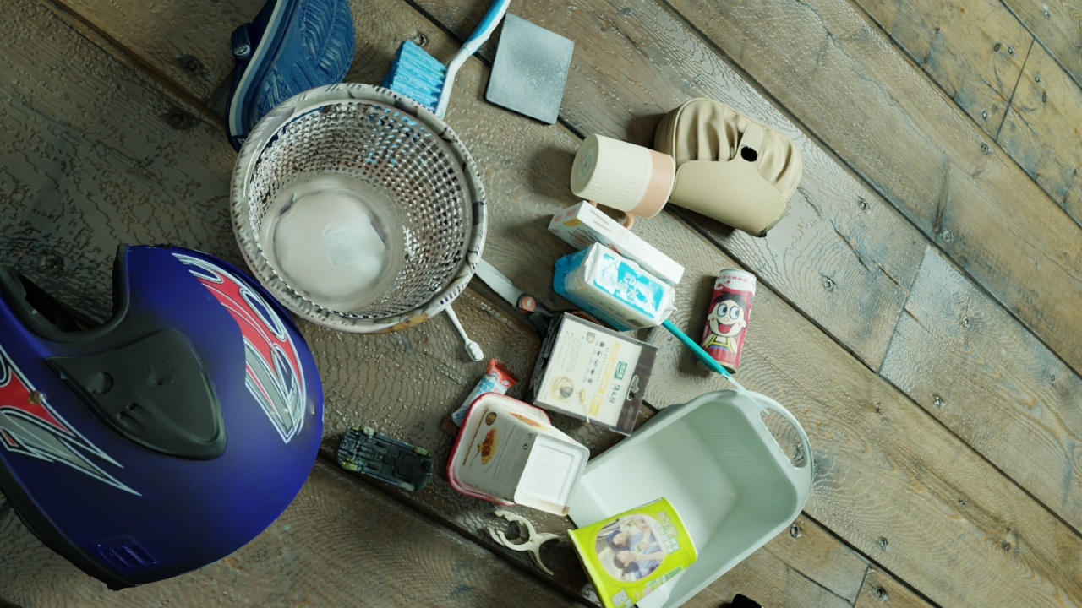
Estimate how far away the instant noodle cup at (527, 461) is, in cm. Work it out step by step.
Edges: (456, 435), (577, 482)
Real size ≈ 14.0 cm
Apparent size = sqrt((577 - 456)^2 + (482 - 435)^2) = 130 px
Focal length ≈ 780 px
Depth = focal length * real size / apparent size = 780 * 14.0 / 130 = 84.0 cm
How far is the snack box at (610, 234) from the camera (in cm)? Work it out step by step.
Edges: (562, 210), (675, 285)
Real size ≈ 16.8 cm
Apparent size = sqrt((675 - 562)^2 + (285 - 210)^2) = 136 px
Depth = focal length * real size / apparent size = 780 * 16.8 / 136 = 96.4 cm
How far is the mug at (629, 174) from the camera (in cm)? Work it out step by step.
Edges: (572, 165), (670, 195)
Real size ≈ 12.9 cm
Apparent size = sqrt((670 - 572)^2 + (195 - 165)^2) = 102 px
Depth = focal length * real size / apparent size = 780 * 12.9 / 102 = 98.6 cm
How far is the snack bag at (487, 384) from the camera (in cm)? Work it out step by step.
Edges: (444, 429), (506, 368)
Real size ≈ 10.0 cm
Apparent size = sqrt((506 - 444)^2 + (429 - 368)^2) = 87 px
Depth = focal length * real size / apparent size = 780 * 10.0 / 87 = 89.7 cm
